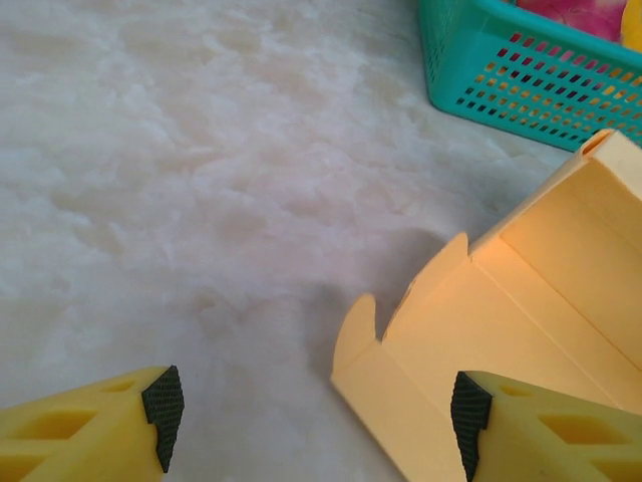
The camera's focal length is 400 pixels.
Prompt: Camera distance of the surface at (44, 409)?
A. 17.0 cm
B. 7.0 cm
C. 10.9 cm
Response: B

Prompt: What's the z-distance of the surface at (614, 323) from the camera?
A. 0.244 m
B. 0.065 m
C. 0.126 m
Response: A

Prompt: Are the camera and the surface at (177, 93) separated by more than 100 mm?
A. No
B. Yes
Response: B

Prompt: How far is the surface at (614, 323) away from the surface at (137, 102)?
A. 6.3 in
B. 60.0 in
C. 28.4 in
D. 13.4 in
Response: D

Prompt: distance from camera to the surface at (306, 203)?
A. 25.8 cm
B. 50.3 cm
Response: A

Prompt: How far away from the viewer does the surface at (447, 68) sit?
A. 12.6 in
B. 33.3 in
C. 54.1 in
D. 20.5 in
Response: A

